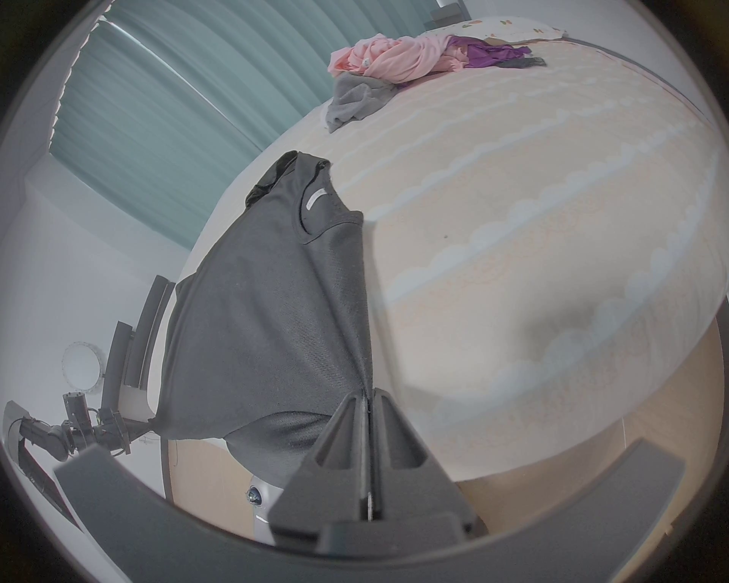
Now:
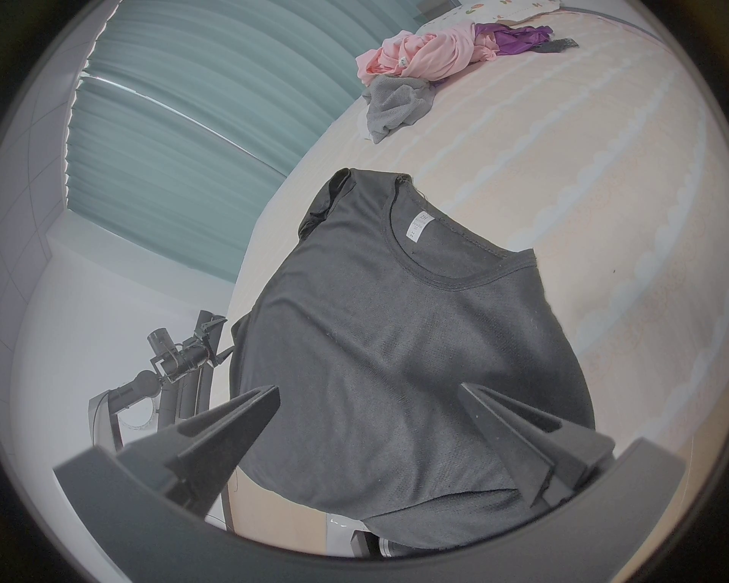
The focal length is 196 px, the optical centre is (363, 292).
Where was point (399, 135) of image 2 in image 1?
[346, 128]
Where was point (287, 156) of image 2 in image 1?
[268, 133]
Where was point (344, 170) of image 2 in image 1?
[293, 152]
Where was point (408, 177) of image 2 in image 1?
[327, 162]
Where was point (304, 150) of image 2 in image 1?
[283, 130]
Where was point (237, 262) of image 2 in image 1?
[200, 230]
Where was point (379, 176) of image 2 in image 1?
[312, 160]
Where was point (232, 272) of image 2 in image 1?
[193, 240]
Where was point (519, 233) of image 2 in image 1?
[379, 207]
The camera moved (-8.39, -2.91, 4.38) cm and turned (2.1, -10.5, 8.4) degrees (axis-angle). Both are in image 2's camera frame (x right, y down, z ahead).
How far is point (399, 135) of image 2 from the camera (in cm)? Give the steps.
In image 1: (346, 128)
Lens distortion: too large to triangulate
Estimated depth ≈ 29.0 cm
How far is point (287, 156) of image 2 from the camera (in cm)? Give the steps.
In image 1: (268, 133)
Lens distortion: too large to triangulate
Estimated depth ≈ 126.6 cm
